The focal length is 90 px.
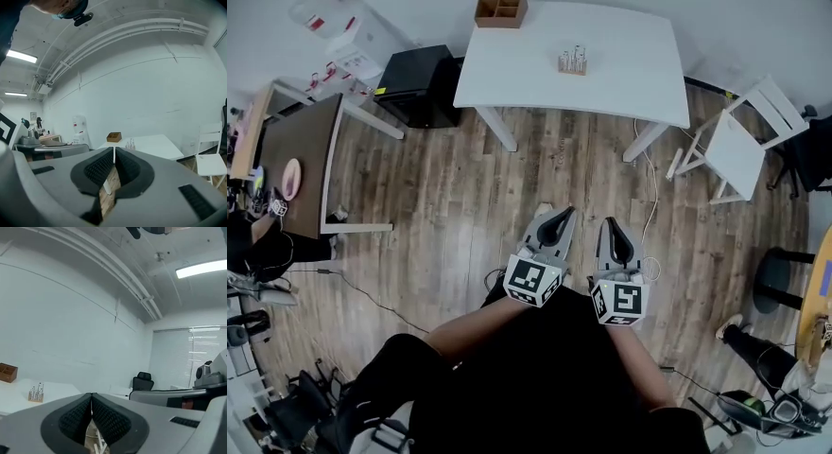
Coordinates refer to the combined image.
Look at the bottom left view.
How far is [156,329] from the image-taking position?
2.591m

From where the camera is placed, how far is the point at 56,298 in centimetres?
104.7

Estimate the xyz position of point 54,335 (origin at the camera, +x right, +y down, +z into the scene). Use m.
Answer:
(-0.775, -0.086, 1.015)

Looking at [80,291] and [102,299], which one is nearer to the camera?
[80,291]

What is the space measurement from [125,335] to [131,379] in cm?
115.7

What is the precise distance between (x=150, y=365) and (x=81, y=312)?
216.3cm

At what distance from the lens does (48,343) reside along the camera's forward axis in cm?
94.9

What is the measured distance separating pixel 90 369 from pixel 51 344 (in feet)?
2.445

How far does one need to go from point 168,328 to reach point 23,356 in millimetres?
3117

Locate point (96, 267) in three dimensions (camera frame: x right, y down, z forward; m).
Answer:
(-0.292, -1.671, 1.703)

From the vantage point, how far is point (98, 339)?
61.15 inches

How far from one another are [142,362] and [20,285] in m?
3.068

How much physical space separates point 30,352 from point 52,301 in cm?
77.5

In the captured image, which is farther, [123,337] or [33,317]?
[123,337]

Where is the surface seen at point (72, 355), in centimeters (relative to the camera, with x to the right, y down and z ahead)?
(-58.6, 22.1, 118.4)

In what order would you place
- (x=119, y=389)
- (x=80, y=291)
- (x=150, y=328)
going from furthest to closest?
(x=150, y=328)
(x=80, y=291)
(x=119, y=389)

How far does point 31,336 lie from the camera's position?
31.35 inches

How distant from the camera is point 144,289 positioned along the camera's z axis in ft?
5.878

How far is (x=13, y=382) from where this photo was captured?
0.389 meters

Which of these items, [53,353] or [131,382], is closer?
[53,353]

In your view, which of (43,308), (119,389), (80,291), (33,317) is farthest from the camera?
(80,291)

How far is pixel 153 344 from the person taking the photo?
253.9 centimetres

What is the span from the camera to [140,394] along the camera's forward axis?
10.6cm
